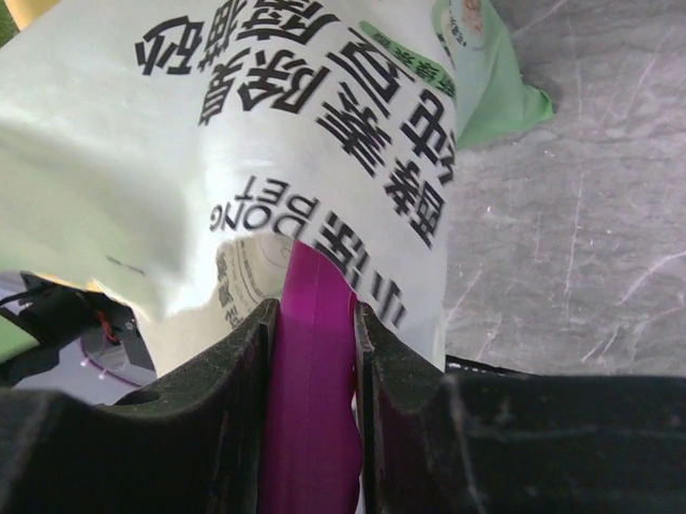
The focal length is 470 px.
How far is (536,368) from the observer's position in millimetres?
369

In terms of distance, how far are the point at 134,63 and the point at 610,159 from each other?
0.267 metres

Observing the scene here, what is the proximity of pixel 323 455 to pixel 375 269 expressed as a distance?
5.1 centimetres

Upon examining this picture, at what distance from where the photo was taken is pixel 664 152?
0.891ft

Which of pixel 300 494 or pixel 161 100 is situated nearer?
pixel 300 494

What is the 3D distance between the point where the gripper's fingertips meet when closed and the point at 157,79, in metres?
0.103

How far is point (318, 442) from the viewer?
0.326 ft

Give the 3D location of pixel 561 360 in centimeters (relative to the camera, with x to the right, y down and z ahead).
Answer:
(16.7, 7.9, 35.7)

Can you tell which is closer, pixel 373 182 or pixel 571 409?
pixel 571 409

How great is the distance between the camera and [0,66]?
16.6 cm

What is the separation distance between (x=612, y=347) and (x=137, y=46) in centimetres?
34.9

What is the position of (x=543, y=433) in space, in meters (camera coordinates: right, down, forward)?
(0.014, 0.012, 0.033)

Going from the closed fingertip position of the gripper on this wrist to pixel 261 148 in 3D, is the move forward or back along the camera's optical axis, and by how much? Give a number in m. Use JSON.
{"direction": "back", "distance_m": 0.026}

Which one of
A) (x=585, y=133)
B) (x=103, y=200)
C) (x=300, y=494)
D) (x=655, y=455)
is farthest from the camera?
(x=585, y=133)

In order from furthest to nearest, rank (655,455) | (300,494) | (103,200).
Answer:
(103,200)
(300,494)
(655,455)

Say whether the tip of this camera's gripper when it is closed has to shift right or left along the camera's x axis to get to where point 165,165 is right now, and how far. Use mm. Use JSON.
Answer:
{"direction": "left", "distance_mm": 53}

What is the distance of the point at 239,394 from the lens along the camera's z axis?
0.084m

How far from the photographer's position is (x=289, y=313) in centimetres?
12.1

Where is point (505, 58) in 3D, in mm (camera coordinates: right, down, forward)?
(89, -110, 256)

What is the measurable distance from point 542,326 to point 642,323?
0.064 meters

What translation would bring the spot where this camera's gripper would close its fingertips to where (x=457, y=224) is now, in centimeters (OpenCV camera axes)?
(9.1, -4.2, 19.2)

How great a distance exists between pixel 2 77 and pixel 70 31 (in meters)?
0.029

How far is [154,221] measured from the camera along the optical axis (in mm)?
149

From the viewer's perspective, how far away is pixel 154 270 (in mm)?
140

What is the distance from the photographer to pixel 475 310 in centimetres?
36.7

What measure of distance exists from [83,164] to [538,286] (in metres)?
0.299

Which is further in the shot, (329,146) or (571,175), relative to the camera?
(571,175)
